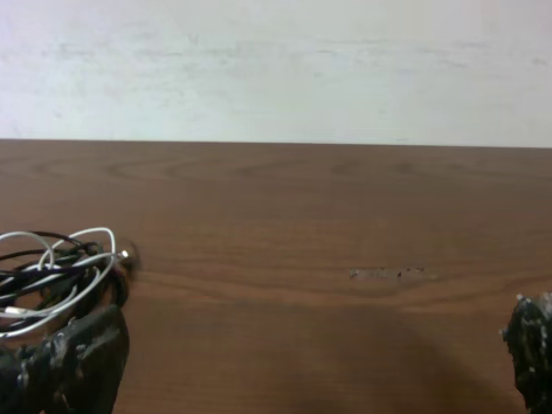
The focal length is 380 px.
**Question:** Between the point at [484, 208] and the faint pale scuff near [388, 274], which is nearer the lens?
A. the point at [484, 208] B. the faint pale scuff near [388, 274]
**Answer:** B

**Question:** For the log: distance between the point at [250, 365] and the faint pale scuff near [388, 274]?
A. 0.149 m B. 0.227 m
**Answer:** A

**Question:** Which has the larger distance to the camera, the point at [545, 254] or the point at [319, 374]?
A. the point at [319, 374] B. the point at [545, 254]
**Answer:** B

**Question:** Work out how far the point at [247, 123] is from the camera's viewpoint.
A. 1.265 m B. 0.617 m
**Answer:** B

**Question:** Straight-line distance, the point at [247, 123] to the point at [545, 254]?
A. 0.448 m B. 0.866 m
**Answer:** A

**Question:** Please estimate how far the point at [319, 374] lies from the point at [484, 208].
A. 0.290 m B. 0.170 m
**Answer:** A

